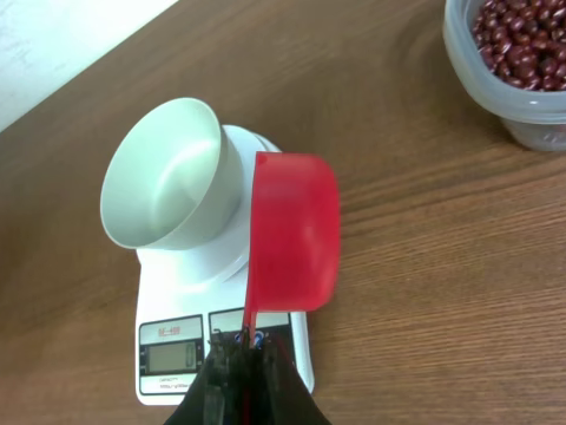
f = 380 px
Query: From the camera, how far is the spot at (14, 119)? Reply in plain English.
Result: The distance from the camera to the spot at (14, 119) is 685 mm.
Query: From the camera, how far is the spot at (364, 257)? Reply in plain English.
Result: The distance from the camera to the spot at (364, 257) is 264 mm.
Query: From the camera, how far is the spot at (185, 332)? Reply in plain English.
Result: The distance from the camera to the spot at (185, 332) is 288 mm.
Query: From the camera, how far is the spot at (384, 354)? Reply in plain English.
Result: The distance from the camera to the spot at (384, 354) is 236 mm.
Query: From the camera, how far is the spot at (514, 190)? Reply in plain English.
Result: The distance from the camera to the spot at (514, 190) is 235 mm.
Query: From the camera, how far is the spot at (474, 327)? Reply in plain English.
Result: The distance from the camera to the spot at (474, 327) is 220 mm.
